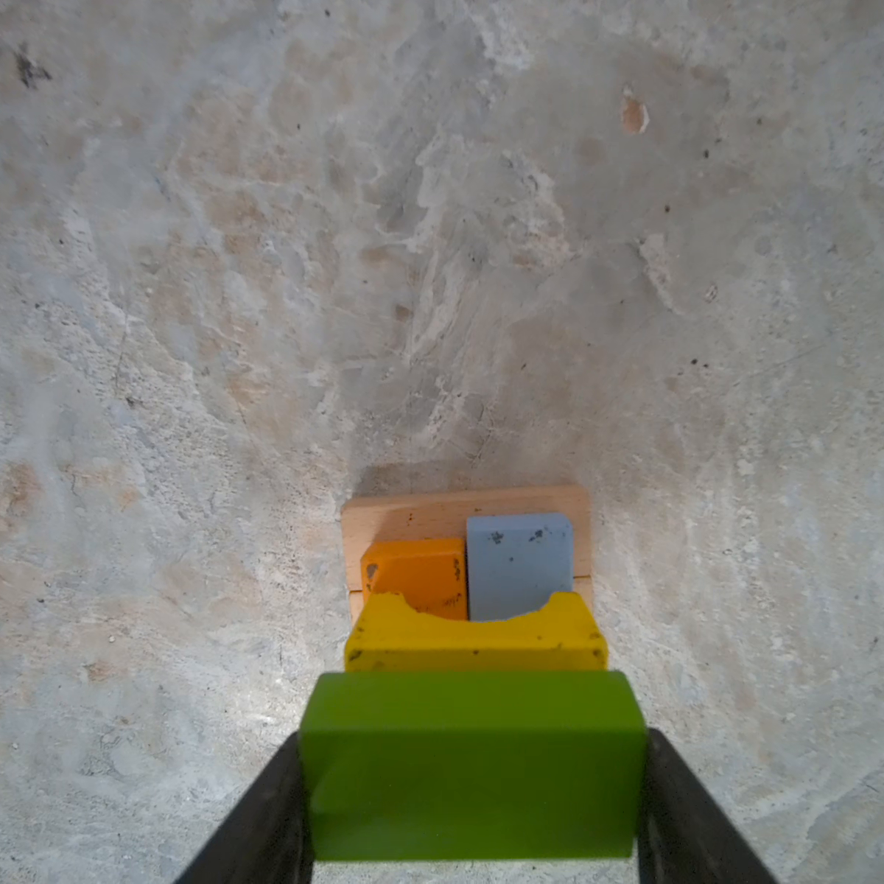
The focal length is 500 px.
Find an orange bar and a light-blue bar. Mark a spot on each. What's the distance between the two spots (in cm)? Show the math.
Orange bar: at (413, 569), depth ≈ 13.6 cm
Light-blue bar: at (516, 562), depth ≈ 13.6 cm
Offset in the image plane ≈ 2.8 cm
Depth offset = 13.6 − 13.6 = 0.0 cm
Distance = √(offset in the image plane² + depth offset²) = √(2.8² + 0.0²) = 2.8 cm
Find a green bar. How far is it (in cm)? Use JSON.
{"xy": [472, 750], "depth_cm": 8.6}
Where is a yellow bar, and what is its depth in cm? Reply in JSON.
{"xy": [476, 643], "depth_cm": 10.7}
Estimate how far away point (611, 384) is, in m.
0.158
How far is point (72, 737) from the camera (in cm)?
17.3
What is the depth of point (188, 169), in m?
0.148
